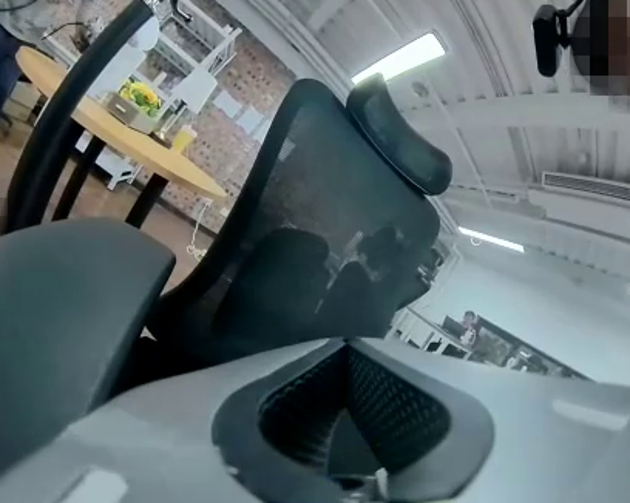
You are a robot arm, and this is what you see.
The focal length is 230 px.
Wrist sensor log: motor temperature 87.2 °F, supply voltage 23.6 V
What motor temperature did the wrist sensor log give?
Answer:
87.2 °F
please estimate depth for the backrest at (308, 236)
A rough figure will do. Tell me briefly.
Answer:
Roughly 0.4 metres.
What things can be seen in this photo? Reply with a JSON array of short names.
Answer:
["mesh office chair", "headrest", "wooden table", "box of yellow flowers", "yellow cup-like object", "brick wall", "ceiling lights", "person in the background"]
What's the camera depth reading for the spot at pixel (437, 70)? A rough figure will do. Tell me briefly.
Answer:
1.6 metres, roughly.
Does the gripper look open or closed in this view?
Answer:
I can't tell for sure, because no clear pair of fingers or jaws can be made out.
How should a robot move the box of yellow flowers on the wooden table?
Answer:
Grip the box gently by its sides and keep it upright so the flowers aren't crushed.
Is it the case that the spot at pixel (209, 111) is closer to the camera than the spot at pixel (460, 187)? (Y/N)
Answer:
Y
